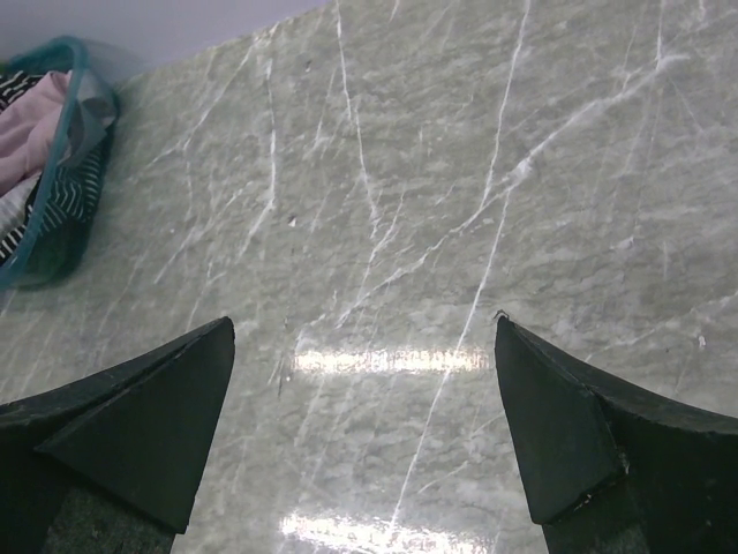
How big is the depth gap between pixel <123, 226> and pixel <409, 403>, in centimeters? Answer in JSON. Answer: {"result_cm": 22.0}
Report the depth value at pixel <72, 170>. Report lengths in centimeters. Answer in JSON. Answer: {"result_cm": 58.0}
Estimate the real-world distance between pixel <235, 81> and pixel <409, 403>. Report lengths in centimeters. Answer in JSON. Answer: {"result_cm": 46.0}
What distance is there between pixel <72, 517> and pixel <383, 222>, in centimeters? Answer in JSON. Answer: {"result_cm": 37.1}
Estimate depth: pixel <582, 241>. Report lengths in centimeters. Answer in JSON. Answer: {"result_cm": 35.1}
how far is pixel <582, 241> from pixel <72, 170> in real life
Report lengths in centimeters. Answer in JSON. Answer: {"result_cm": 61.1}
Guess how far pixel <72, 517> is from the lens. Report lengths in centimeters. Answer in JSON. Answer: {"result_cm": 7.4}
